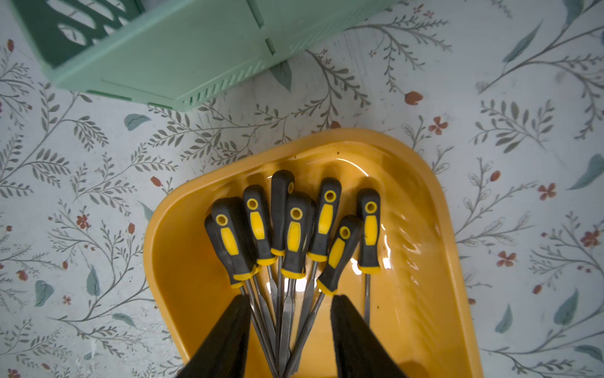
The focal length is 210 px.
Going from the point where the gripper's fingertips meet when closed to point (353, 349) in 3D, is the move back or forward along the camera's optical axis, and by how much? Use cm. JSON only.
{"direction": "back", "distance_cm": 3.0}

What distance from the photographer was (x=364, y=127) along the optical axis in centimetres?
16.0

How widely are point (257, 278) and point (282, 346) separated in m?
0.066

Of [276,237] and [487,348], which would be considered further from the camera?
[487,348]

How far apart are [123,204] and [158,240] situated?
3.98 inches

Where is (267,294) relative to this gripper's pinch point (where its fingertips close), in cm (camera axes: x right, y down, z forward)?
(-2.3, 4.2, 9.6)

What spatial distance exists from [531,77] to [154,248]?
10.43 inches

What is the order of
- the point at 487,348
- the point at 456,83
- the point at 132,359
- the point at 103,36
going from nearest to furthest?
the point at 103,36 < the point at 456,83 < the point at 487,348 < the point at 132,359

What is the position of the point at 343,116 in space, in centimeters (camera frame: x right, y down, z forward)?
(3.9, -4.9, 16.0)

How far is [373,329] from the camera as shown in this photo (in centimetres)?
18.9

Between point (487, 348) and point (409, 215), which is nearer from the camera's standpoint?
point (409, 215)

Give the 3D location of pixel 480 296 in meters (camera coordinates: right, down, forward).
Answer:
(0.158, 0.087, 0.177)

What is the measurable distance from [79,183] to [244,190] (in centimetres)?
15.9

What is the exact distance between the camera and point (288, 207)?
15.3 centimetres

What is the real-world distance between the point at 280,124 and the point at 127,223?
6.46 inches

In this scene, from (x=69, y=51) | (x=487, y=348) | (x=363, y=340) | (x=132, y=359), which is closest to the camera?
(x=363, y=340)

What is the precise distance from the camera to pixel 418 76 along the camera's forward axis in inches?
5.92

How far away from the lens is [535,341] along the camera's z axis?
18.0cm

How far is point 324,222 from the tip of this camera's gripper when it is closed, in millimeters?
73

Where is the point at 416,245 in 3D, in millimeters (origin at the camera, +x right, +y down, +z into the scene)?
(83, 38, 143)

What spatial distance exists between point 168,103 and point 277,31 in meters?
0.085

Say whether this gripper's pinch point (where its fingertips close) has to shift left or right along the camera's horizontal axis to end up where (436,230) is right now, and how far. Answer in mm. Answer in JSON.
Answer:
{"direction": "right", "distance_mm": 71}

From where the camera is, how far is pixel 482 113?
0.151m

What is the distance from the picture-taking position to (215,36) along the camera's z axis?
0.317ft

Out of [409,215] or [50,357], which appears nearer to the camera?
[409,215]

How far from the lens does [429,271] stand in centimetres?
13.1

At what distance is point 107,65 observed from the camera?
85 millimetres
